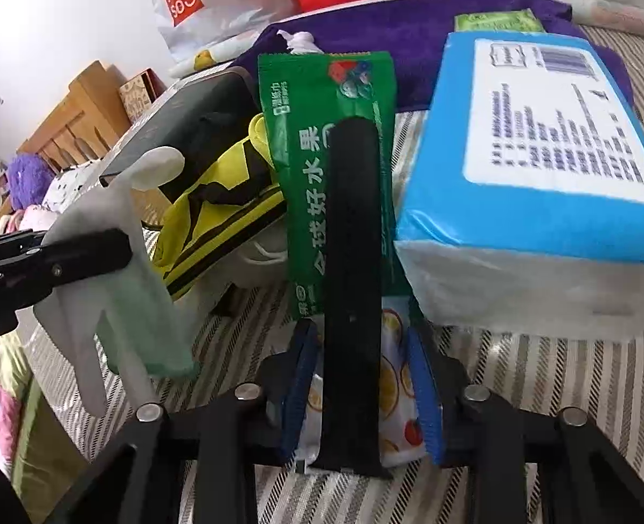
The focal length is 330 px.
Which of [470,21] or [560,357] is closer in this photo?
[560,357]

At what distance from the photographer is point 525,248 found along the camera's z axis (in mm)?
68

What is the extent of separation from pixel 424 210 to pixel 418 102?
0.15 metres

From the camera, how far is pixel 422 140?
0.10 m

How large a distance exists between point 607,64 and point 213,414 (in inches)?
10.63

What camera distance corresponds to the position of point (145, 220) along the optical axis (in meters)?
0.23

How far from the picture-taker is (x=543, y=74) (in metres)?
0.10

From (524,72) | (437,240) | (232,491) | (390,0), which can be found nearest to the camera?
(232,491)

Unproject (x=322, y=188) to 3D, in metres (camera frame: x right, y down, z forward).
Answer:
(0.000, -0.028, 0.123)

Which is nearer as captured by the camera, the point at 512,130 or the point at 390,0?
the point at 512,130

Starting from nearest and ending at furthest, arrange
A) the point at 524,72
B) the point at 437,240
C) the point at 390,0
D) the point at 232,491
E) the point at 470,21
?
the point at 232,491 → the point at 437,240 → the point at 524,72 → the point at 470,21 → the point at 390,0

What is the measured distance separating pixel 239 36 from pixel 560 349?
541mm

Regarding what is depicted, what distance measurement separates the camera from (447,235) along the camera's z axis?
0.257 ft

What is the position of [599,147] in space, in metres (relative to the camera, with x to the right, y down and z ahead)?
(0.084, -0.035, 0.071)

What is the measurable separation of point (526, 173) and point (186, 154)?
188 mm

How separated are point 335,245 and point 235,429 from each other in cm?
7.0

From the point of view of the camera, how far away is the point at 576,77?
0.09 m

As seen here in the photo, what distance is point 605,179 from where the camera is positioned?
65mm

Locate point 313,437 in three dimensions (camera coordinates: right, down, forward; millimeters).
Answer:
(-5, 63, 108)

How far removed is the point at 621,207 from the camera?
60mm

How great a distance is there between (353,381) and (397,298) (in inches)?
1.33

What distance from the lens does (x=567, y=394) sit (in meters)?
0.09

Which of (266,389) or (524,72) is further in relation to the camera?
(524,72)
